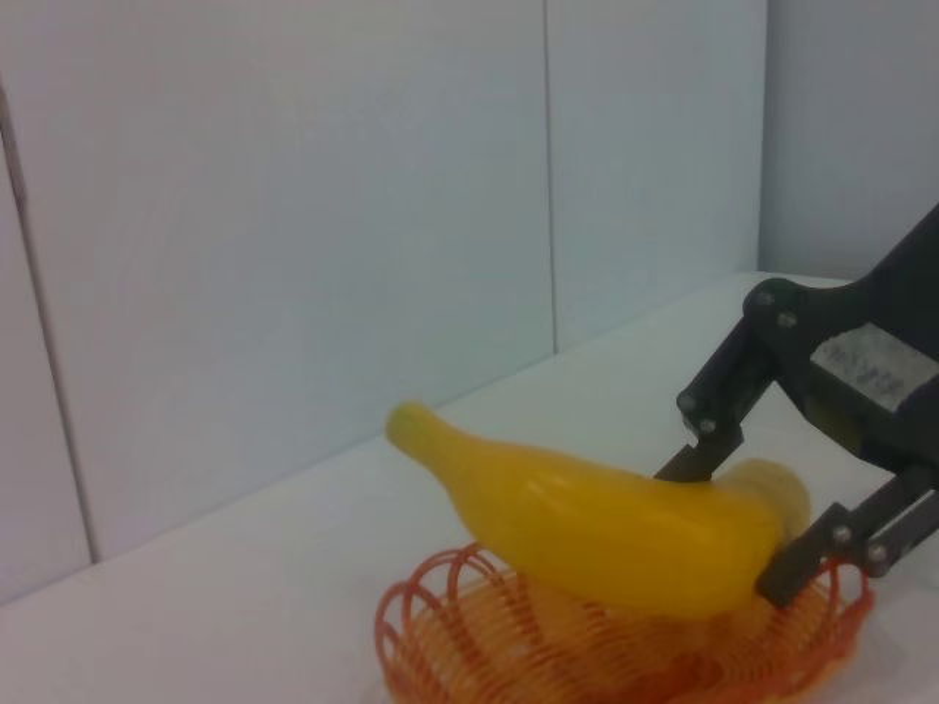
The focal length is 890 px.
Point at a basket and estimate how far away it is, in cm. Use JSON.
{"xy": [493, 637], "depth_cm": 33.7}
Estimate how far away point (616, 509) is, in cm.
27.4
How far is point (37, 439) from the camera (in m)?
0.411
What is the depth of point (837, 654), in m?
0.326
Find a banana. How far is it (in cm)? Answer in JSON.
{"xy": [614, 536], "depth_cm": 27.2}
